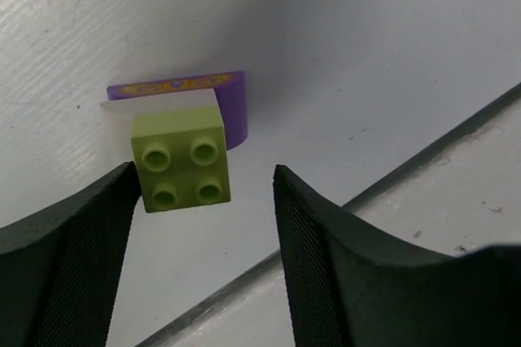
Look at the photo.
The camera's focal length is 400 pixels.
To slide the lime green lego located at (x=178, y=145) away from the centre of the photo, which side of it should you push on, right or left? Right
Does the lime green lego located at (x=178, y=145) fall inside the left half of the frame? Yes
